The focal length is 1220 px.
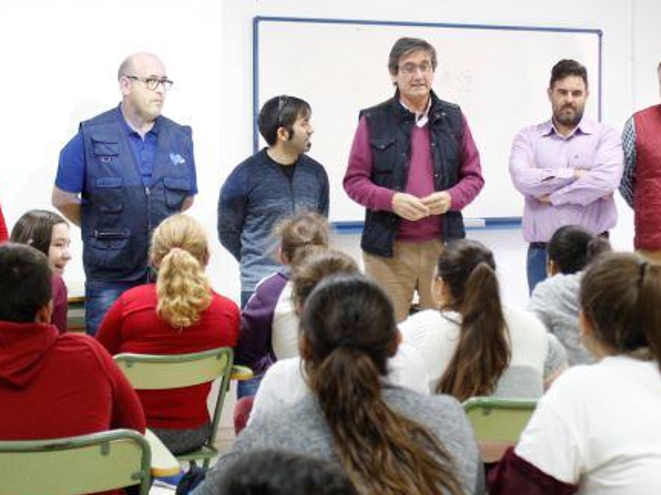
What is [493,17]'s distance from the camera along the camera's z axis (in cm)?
655

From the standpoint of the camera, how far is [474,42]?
21.3 ft

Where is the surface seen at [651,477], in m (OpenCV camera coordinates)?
(0.56, 0.40, 2.10)

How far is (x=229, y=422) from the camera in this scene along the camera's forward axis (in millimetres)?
6008

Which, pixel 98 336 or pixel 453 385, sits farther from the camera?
pixel 98 336

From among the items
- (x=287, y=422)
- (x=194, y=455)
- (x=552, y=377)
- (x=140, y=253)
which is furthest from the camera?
(x=140, y=253)

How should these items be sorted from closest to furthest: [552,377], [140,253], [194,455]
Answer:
[552,377] → [194,455] → [140,253]

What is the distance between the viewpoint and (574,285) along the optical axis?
3.63 meters

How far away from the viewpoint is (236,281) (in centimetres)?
605

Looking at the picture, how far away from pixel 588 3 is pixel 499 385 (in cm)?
414

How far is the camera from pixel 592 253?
3.81m

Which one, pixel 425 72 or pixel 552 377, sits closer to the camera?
pixel 552 377

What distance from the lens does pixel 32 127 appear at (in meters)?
5.31

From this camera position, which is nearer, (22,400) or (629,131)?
(22,400)

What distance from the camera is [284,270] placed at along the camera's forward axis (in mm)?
4121

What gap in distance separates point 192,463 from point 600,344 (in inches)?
69.9

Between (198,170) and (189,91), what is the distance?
364mm

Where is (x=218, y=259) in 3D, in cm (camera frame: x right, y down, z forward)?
(-54, 6, 594)

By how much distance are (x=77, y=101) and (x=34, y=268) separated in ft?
8.88

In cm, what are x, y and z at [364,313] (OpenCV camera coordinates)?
(6, 11, 212)

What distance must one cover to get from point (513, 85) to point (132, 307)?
10.7 ft

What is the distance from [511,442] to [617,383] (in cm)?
73

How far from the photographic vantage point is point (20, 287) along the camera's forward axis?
8.94 feet
